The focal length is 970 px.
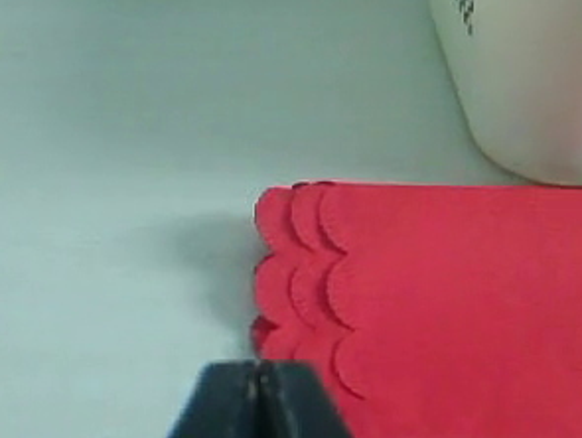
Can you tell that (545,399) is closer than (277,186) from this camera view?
Yes

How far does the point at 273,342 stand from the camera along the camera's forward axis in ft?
1.332

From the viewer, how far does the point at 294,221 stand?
0.436m

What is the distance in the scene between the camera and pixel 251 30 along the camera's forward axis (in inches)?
24.13

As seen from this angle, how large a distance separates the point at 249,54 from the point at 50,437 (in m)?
0.292

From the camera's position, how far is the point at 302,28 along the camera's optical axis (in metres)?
0.615

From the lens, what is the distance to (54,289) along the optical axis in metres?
0.437

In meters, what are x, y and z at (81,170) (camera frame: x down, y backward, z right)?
(-0.025, -0.503, -0.109)

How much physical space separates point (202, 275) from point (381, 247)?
0.083 meters

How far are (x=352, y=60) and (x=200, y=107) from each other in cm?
10.2

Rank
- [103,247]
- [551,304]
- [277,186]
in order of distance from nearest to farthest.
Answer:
1. [551,304]
2. [103,247]
3. [277,186]

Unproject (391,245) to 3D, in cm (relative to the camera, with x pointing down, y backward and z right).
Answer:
(1.2, -43.4, 4.5)

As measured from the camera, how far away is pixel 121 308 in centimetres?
42.9

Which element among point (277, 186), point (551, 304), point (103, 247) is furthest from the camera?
point (277, 186)

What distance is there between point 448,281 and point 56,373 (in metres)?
0.171

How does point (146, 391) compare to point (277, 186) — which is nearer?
point (146, 391)

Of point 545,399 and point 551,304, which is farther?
point 551,304

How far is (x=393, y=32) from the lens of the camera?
61.1 centimetres

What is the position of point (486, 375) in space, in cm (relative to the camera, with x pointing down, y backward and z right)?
(6.2, -39.5, 7.8)

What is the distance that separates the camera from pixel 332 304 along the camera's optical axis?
417 mm

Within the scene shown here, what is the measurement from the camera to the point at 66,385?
39.6 centimetres

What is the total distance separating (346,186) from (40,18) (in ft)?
0.922

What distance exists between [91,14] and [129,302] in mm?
266
